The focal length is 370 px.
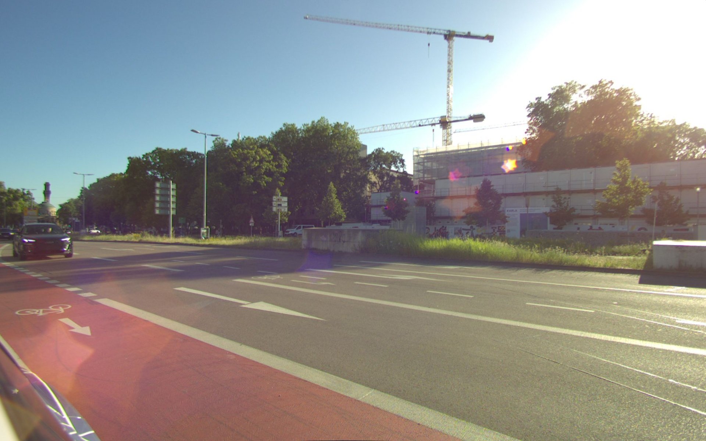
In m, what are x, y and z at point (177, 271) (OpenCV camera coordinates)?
(-5.65, 1.68, 12.19)

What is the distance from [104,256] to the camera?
19.0 metres

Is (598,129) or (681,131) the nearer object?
(598,129)

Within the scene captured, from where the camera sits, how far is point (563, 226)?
131ft

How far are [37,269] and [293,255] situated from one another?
9599 mm

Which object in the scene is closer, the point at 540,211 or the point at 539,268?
the point at 539,268

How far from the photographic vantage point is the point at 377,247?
16.2m

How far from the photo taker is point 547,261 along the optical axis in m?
11.6

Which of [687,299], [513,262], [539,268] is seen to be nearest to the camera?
[687,299]

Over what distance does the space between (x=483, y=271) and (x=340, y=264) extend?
492 centimetres

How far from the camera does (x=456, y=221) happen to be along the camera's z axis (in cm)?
5218

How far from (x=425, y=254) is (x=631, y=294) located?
7630 millimetres

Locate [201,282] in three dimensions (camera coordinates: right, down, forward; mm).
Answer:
(-3902, 1635, 9781)

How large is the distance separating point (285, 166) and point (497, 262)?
57286mm

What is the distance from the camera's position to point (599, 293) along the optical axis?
7223mm

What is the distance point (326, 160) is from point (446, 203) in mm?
33019

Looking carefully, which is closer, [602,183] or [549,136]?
[602,183]

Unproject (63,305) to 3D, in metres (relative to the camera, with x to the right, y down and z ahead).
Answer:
(-5.42, 1.61, 7.01)

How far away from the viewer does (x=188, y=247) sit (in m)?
25.8

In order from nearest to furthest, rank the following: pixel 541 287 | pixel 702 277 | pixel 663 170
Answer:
pixel 541 287 → pixel 702 277 → pixel 663 170

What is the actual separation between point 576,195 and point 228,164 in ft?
173

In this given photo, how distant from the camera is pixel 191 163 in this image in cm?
7611

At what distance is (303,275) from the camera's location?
1079cm
